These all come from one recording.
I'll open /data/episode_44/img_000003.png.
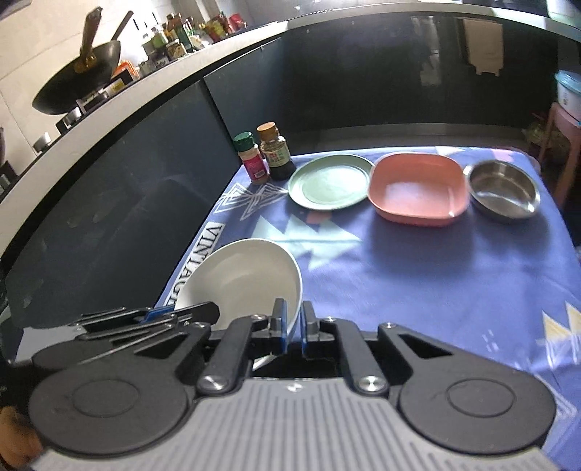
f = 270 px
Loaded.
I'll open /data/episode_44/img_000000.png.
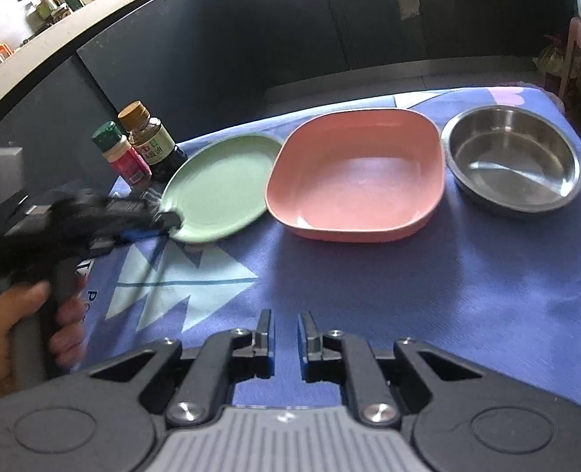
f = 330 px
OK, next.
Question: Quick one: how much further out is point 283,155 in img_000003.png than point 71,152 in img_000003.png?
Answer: 6.2 inches

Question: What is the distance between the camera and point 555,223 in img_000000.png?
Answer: 7.2 inches

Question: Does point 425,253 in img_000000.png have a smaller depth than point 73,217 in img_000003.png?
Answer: yes

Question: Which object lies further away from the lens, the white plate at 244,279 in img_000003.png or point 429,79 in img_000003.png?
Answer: point 429,79 in img_000003.png

